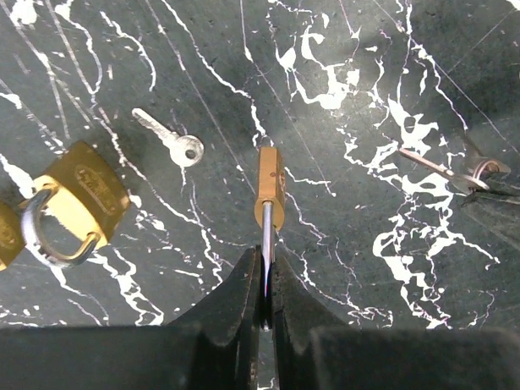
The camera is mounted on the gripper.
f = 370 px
Tell me the width of the padlock at (82, 194) in the real world. Give it in cm.
4.6
Find the real distance, not the image one, between the silver key at (184, 145) and the padlock at (82, 194). Give it in cm.
5.8
What's the distance to the padlock at (82, 194) from the camera position in cm?
18.5
